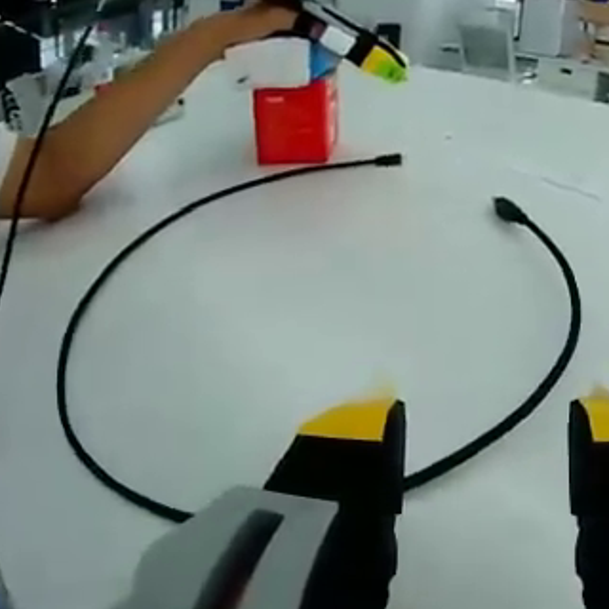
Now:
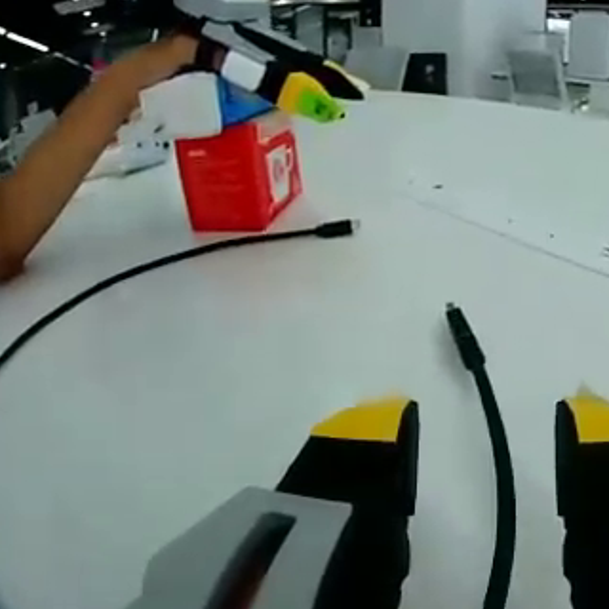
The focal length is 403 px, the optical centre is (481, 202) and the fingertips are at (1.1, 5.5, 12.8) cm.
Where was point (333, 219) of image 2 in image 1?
[385, 153]
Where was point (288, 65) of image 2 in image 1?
[369, 39]
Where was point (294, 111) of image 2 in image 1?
[372, 73]
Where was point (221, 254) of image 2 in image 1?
[288, 181]
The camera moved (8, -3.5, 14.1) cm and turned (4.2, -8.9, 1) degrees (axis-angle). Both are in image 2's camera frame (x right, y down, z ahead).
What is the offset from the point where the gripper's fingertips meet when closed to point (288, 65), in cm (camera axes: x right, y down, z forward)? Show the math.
In image 1: (369, 39)
Lens distortion: too large to triangulate
Depth by eye ≈ 25.5 cm
Right of the camera ≈ -14.0 cm
Down from the camera ≈ -9.9 cm
Offset = (right, down, depth) − fingertips = (-14.0, -9.9, 25.5) − (1.1, 5.5, 12.8) = (-15.1, -15.4, 12.7) cm
Would closing now pinch that exact spot? no
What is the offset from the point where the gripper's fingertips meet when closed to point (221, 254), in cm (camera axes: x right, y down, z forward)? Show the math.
In image 1: (288, 181)
Lens distortion: too large to triangulate
Depth by eye ≈ 26.8 cm
Right of the camera ≈ -20.4 cm
Down from the camera ≈ 4.0 cm
Offset = (right, down, depth) − fingertips = (-20.4, 4.0, 26.8) − (1.1, 5.5, 12.8) = (-21.5, -1.5, 14.0) cm
Would closing now pinch that exact spot? no
